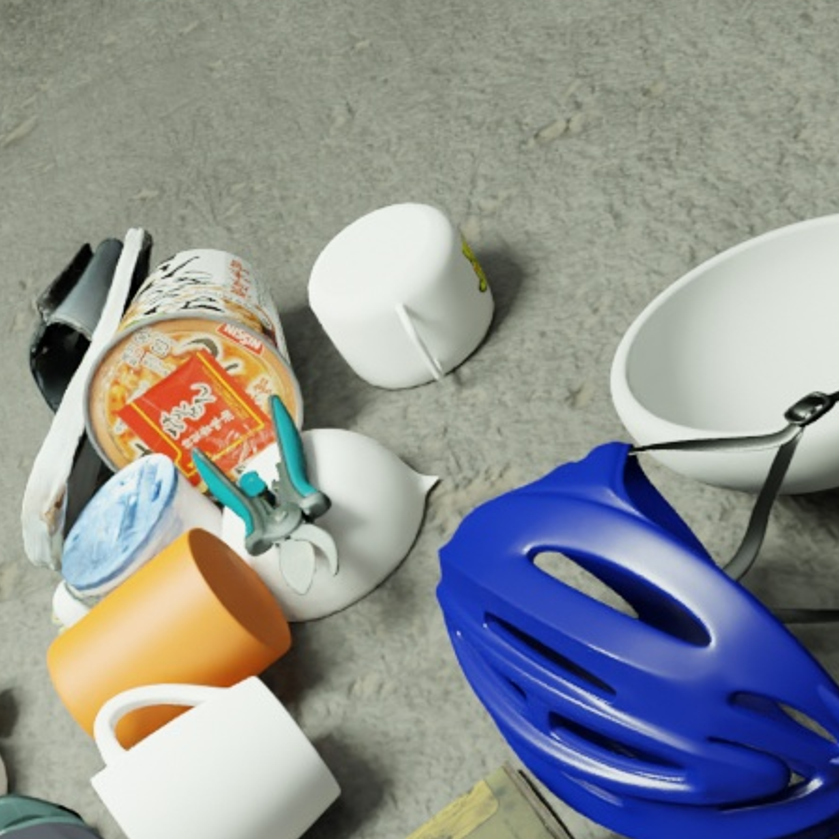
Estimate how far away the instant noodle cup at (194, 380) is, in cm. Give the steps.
Edge pixels: (197, 248), (197, 484)
True size across the line of sight ≈ 13.8 cm
Apparent size = 484 - 248 = 236 px
Focal length ≈ 1720 px
Distance from the camera = focal length · true size / apparent size = 1720 · 13.8 / 236 = 100.6 cm
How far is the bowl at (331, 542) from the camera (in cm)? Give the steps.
Edge pixels: (433, 475), (289, 620)
True size across the line of sight ≈ 10.8 cm
Apparent size = √((433 - 289)² + (620 - 475)²) = 204 px
Distance from the camera = focal length · true size / apparent size = 1720 · 10.8 / 204 = 91.1 cm
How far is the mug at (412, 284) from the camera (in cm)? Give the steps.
Edge pixels: (345, 227), (445, 379)
True size across the line of sight ≈ 10.3 cm
Apparent size = √((445 - 345)² + (379 - 227)²) = 182 px
Distance from the camera = focal length · true size / apparent size = 1720 · 10.3 / 182 = 97.3 cm
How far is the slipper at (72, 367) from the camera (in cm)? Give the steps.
Edge pixels: (105, 239), (44, 568)
True size across the line of sight ≈ 20.7 cm
Apparent size = √((105 - 44)² + (568 - 239)²) = 335 px
Distance from the camera = focal length · true size / apparent size = 1720 · 20.7 / 335 = 106.3 cm
